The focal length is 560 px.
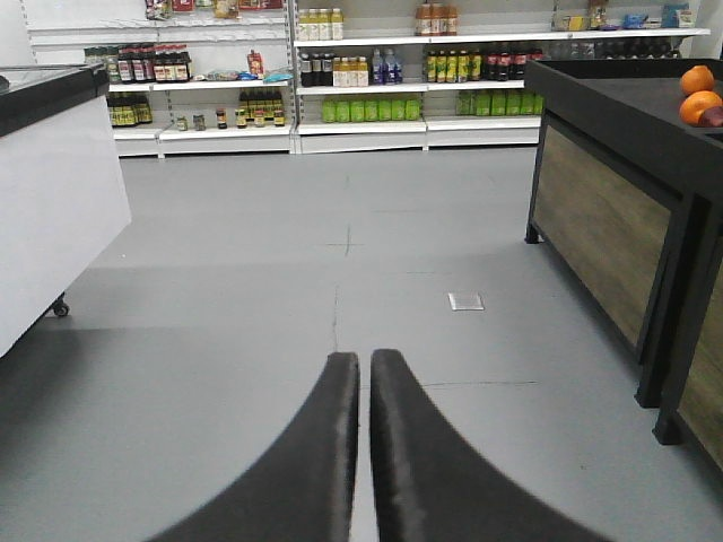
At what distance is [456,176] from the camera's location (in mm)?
3378

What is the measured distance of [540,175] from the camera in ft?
7.551

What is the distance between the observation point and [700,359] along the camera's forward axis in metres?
1.185

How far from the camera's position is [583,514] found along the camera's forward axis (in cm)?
120.1

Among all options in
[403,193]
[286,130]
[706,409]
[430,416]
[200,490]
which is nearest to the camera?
[430,416]

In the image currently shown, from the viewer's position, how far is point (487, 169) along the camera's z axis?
136.78 inches

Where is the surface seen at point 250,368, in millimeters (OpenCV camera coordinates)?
(-329, 354, 1708)

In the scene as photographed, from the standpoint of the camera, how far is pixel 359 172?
3532 mm

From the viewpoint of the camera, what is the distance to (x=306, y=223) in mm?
2778

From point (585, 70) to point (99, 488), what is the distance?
214.0 centimetres

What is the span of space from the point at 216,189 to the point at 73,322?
145.3cm

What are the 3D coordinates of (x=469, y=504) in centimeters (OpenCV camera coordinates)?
(1.3, 2.9, 6.6)

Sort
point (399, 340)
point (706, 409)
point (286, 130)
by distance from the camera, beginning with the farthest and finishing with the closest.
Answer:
1. point (286, 130)
2. point (399, 340)
3. point (706, 409)

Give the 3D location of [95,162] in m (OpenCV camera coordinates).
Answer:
(-0.784, -0.271, 1.687)

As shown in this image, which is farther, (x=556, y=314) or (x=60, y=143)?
(x=556, y=314)

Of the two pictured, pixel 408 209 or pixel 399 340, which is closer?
pixel 399 340

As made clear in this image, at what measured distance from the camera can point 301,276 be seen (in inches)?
88.72

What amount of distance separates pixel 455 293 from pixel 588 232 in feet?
1.686

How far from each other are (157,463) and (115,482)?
0.319ft

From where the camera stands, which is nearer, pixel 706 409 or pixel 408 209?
pixel 706 409

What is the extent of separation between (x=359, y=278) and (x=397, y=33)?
2.475 metres

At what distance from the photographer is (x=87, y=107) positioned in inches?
64.66

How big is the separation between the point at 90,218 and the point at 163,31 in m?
2.828
